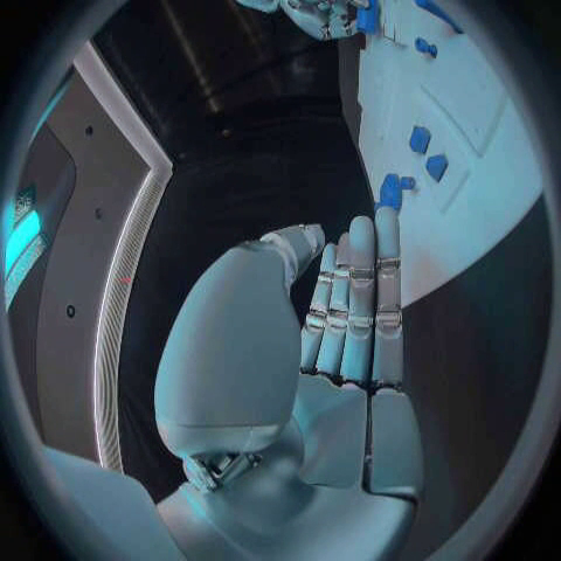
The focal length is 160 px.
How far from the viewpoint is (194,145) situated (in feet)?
4.59

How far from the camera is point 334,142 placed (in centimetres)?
86.9

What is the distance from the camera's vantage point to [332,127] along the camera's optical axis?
2.971ft

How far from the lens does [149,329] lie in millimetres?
1021

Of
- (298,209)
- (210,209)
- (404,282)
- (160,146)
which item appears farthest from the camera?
(160,146)

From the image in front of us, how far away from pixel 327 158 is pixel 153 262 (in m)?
1.58

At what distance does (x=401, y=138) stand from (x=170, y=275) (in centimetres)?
138.5

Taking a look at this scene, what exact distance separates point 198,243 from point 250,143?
0.78m

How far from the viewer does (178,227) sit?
3.803ft

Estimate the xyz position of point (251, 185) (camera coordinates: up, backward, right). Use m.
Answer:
(0.512, -0.982, -0.210)

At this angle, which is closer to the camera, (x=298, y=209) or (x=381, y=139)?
(x=381, y=139)

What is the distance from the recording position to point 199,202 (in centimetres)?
113.4

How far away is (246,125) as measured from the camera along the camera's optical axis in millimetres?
1199

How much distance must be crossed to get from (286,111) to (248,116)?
36.3 cm

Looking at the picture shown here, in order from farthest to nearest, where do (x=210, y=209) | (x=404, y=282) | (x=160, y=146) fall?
1. (x=160, y=146)
2. (x=210, y=209)
3. (x=404, y=282)

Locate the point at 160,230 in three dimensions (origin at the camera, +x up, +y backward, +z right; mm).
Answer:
(395, -1265, -1206)

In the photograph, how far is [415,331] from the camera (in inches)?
7.06

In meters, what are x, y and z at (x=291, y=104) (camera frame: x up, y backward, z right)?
(1.132, -0.978, 0.066)

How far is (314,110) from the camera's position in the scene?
98.0 centimetres

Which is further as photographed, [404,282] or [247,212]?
[247,212]

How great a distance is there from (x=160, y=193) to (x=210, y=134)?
2.703 ft

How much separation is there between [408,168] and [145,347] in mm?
1625

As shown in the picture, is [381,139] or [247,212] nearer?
[381,139]
